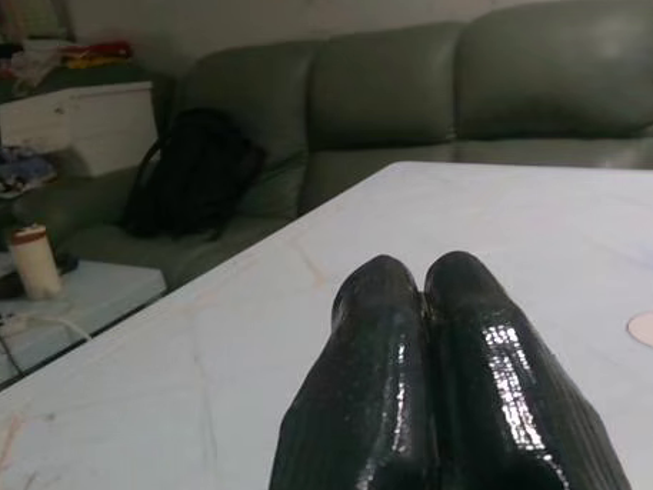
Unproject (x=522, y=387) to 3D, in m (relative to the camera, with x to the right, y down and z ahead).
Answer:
(0.021, 0.016, 0.062)

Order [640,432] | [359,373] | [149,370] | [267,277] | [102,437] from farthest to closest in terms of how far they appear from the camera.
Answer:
[267,277] > [149,370] > [102,437] > [640,432] > [359,373]

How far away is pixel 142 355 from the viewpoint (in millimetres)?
412

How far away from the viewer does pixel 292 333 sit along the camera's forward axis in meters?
0.41

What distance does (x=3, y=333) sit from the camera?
112.4cm

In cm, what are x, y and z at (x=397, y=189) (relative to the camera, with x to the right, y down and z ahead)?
(9.1, -7.1, 73.3)

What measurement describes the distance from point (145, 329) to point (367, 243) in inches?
8.24

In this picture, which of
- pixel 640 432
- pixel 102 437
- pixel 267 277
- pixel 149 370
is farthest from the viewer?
pixel 267 277

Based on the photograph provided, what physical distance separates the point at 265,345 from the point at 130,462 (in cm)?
11.7

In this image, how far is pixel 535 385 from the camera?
0.06m

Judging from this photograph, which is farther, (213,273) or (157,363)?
(213,273)

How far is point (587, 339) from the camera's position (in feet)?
1.10

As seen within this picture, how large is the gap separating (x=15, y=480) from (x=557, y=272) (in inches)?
14.37

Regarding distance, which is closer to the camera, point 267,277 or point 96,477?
point 96,477

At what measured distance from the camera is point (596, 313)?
0.36 meters

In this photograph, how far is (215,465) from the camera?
0.955ft

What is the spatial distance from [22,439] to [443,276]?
32.8 centimetres

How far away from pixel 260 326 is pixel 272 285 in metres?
0.07

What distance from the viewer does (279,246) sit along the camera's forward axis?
0.58 meters

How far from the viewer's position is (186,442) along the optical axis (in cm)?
31.2

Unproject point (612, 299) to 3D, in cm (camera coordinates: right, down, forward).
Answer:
(19.2, 3.7, 37.7)

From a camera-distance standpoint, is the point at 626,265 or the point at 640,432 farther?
the point at 626,265

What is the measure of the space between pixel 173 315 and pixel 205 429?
161 mm
